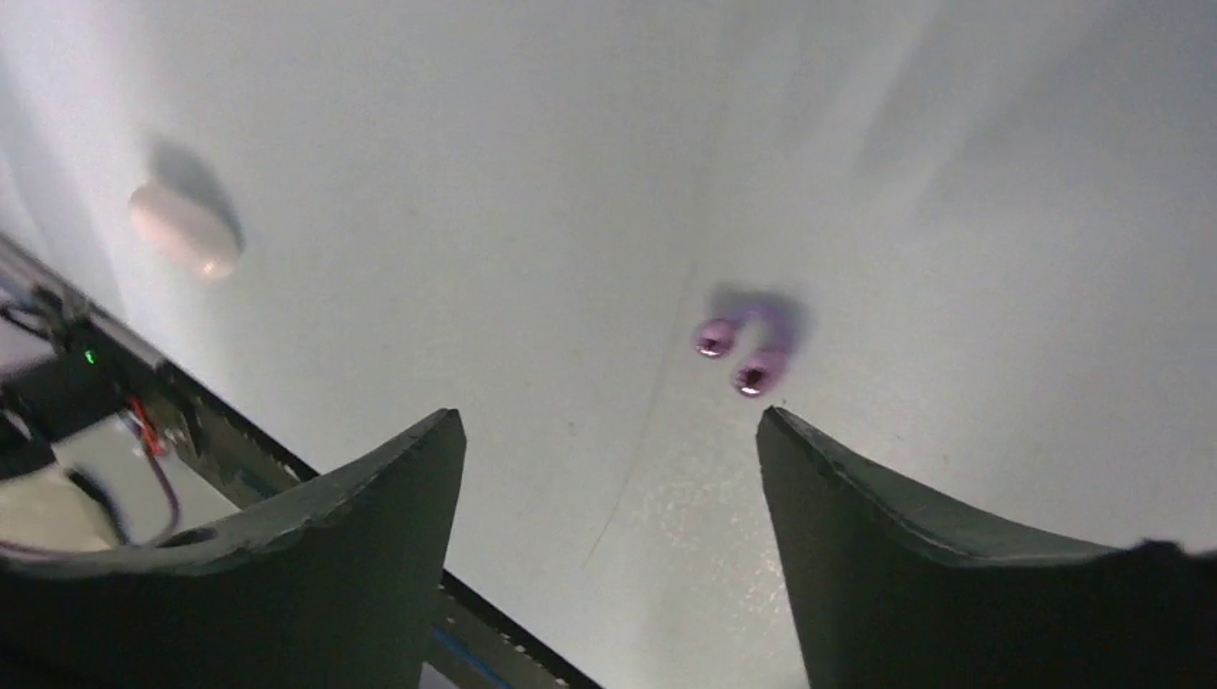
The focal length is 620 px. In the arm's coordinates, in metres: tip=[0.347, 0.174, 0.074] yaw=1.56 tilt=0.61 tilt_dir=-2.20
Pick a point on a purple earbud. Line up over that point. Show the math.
Purple earbud: pixel (758, 373)
Going straight down, the gripper lands at: (711, 310)
Offset right in the picture ~ 0.019 m
Offset up in the picture ~ -0.016 m
Picture right, in the arm's axes = (cos(yaw), sin(yaw)) = (cos(1.56), sin(1.56)) = (0.011, 1.000)
Picture up, in the arm's axes = (-sin(yaw), cos(yaw)) = (-1.000, 0.011)
Move = offset right * picture right + offset up * picture up = 0.019 * (0.011, 1.000) + (-0.016) * (-1.000, 0.011) = (0.016, 0.019) m
Target = tip + move = (0.347, 0.174) + (0.016, 0.019) = (0.363, 0.193) m
Length of the move = sqrt(0.016**2 + 0.019**2) = 0.025 m
Lined up before moving (within 0.02 m)? 0.025 >= 0.02, so no
